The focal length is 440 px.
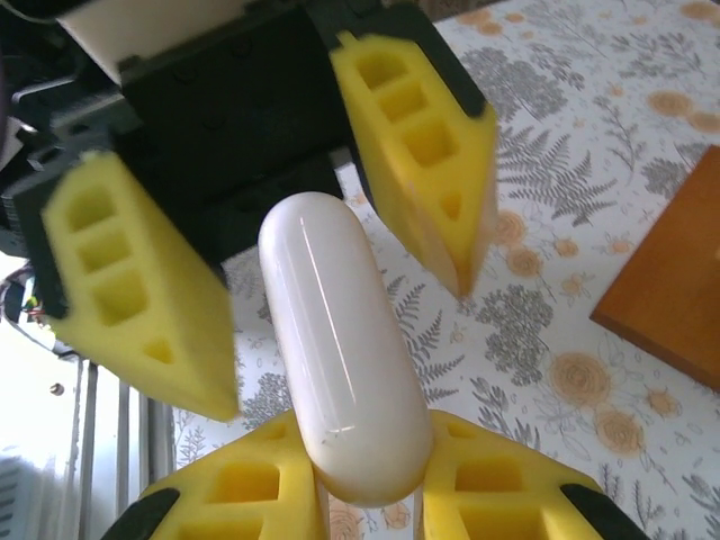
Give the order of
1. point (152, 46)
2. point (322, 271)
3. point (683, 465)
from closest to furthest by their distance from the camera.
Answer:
1. point (322, 271)
2. point (152, 46)
3. point (683, 465)

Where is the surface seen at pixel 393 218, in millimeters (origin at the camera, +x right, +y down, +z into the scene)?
(8, -13, 112)

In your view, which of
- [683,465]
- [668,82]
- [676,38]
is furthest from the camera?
[676,38]

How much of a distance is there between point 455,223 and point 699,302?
0.326m

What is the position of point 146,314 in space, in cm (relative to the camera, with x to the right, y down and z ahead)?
(-4.3, 0.9, 8.6)

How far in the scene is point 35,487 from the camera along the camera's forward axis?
34.0 cm

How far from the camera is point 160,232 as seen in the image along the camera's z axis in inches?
3.95

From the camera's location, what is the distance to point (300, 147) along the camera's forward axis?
0.459 feet

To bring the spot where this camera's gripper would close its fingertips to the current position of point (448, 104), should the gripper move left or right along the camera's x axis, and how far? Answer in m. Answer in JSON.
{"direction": "right", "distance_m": 0.017}

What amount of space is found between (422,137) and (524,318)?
28.9 cm

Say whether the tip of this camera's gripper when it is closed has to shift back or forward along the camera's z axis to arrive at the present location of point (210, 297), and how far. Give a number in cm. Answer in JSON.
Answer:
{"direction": "forward", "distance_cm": 1.8}

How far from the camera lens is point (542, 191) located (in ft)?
1.369

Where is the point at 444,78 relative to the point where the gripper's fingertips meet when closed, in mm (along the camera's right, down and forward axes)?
(17, -79, 5)

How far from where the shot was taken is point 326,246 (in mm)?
76

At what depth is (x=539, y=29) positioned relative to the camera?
0.558 meters

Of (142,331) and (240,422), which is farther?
(240,422)

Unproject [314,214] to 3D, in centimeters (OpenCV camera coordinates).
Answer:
(-0.9, -1.0, 7.9)

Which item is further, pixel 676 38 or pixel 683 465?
pixel 676 38

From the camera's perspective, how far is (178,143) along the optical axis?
123 millimetres

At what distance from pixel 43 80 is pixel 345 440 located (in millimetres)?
242

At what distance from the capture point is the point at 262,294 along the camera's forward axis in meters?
0.405

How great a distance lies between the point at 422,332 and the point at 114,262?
11.35 inches

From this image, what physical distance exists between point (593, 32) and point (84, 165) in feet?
2.044

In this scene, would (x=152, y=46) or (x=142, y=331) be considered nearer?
(x=142, y=331)

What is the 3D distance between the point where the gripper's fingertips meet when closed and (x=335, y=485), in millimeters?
29

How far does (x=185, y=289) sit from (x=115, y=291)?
0.53 inches

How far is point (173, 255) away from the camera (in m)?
0.101
